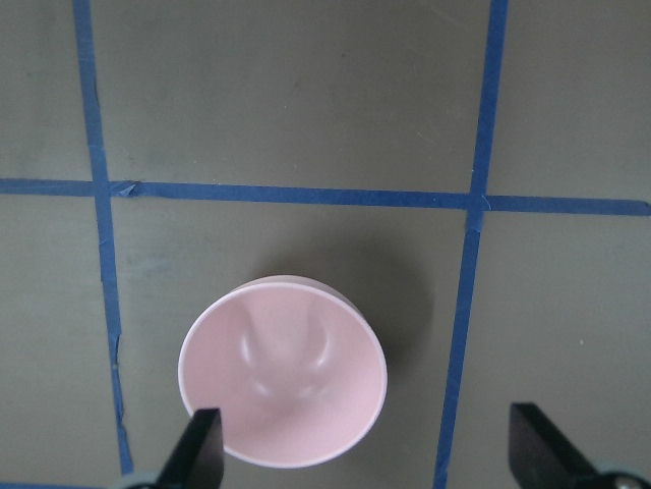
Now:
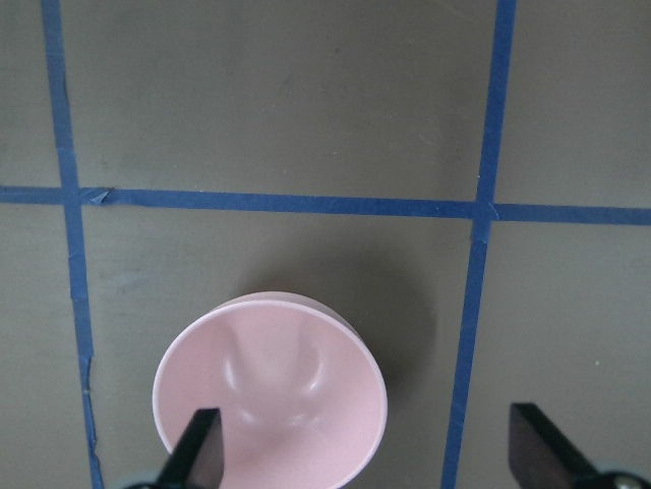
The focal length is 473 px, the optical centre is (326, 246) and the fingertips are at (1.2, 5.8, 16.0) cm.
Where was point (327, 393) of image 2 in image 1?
[333, 368]
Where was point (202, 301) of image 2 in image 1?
[220, 283]
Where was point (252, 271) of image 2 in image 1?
[266, 257]
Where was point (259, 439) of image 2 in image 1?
[272, 409]
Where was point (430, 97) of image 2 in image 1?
[428, 98]
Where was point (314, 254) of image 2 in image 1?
[322, 241]
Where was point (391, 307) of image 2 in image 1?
[391, 289]
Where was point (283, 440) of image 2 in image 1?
[293, 410]
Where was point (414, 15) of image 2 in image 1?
[413, 24]
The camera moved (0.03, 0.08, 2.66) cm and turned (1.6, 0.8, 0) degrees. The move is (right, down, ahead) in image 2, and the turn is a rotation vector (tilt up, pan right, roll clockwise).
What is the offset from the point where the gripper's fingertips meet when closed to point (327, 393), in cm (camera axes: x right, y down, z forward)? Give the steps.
Match in image 1: (333, 368)
Lens distortion: small
Corrected for the turn = (333, 368) rotated by (-1.6, -0.8, 0) degrees = (326, 382)
Disparity in y = 382 - 393 = -11 px
Pixels from centre = 382 - 246 = 136 px
Depth = (focal length * move down - pixels from centre * move ahead) / disparity = (473 * 0.08 - 136 * 2.66) / (-11) = (37.84 - 361.76) / (-11) = -323.92 / (-11) = 29.4 cm
Right of the camera = (x - centre x) * depth / focal length = (327 - 326) * 29.4 / 473 = 0.1 cm
Down from the camera = (y - centre y) * depth / focal length = (393 - 246) * 29.4 / 473 = 9.1 cm
From the fingertips = (right, down, depth) - fingertips = (0.1, 9.1, 29.4) - (1.2, 5.8, 16.0) = (-1.1, 3.3, 13.4) cm
Is that point where the fingertips would close? no
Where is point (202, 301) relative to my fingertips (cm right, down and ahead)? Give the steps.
Match in image 1: (220, 283)
Lens distortion: small
Corrected for the turn = (220, 283) rotated by (-1.6, -0.8, 0) degrees = (213, 296)
Disparity in x = 213 - 202 = 11 px
Pixels from centre = 213 - 326 = -113 px
Depth = (focal length * move right - pixels from centre * move ahead) / disparity = (473 * 0.03 - (-113) * 2.66) / 11 = (14.19 - (-300.58)) / 11 = 314.77 / 11 = 28.6 cm
Right of the camera = (x - centre x) * depth / focal length = (202 - 326) * 28.6 / 473 = -7.5 cm
Down from the camera = (y - centre y) * depth / focal length = (301 - 246) * 28.6 / 473 = 3.3 cm
From the fingertips = (right, down, depth) - fingertips = (-7.5, 3.3, 28.6) - (1.2, 5.8, 16.0) = (-8.7, -2.5, 12.6) cm
Is that point where the fingertips would close? no
